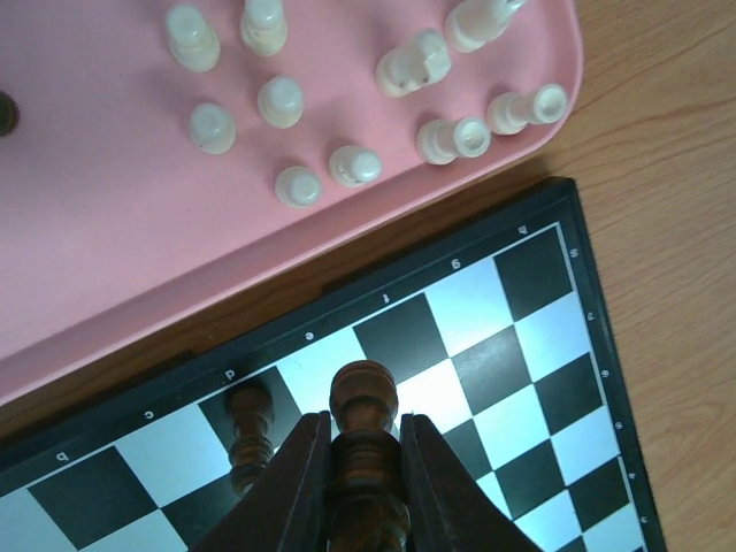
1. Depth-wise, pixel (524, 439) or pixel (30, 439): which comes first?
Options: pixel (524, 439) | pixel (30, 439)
pixel (30, 439)
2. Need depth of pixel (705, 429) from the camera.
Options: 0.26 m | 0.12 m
0.26 m
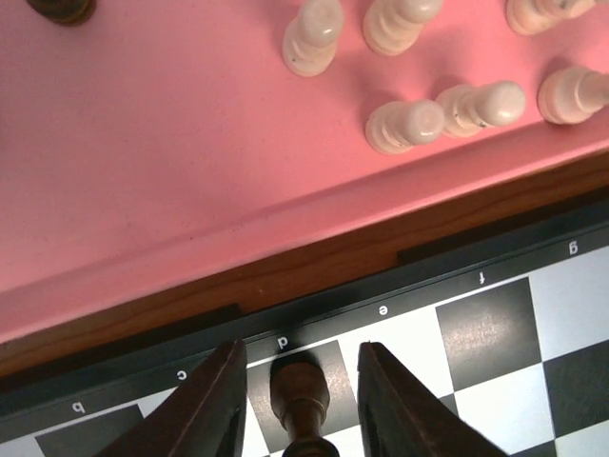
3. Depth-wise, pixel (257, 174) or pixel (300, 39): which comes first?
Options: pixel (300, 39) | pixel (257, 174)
pixel (300, 39)
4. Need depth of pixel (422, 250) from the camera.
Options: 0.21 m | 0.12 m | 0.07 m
0.12 m
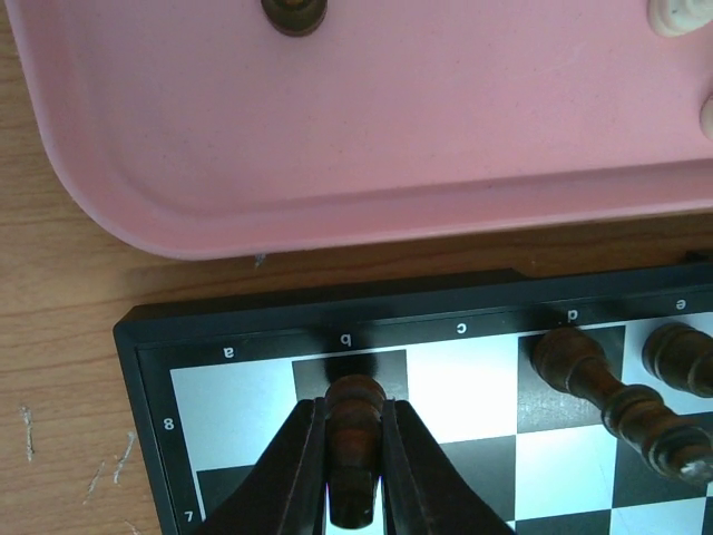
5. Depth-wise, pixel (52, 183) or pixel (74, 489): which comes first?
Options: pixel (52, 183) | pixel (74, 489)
pixel (52, 183)
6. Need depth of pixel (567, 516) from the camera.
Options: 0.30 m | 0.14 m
0.14 m
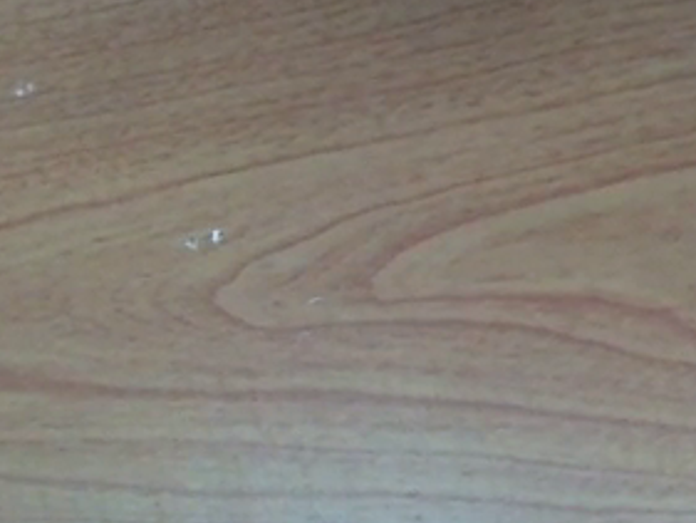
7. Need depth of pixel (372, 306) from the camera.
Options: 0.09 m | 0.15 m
0.15 m
